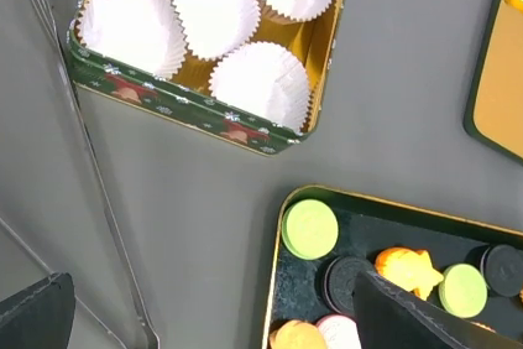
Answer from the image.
Input: If this photo were printed on clear film and viewed from the back, would the black disc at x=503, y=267 be on the left or right of the pink cookie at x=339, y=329?
Output: left
Input: If the arm jogs its gripper a bit to the right in the camera image, does that move it toward or away from the pink cookie?
Output: toward
Input: In a y-up frame laid over the photo, is the y component of the offset vector from the pink cookie toward the black disc negative or positive?
Output: positive
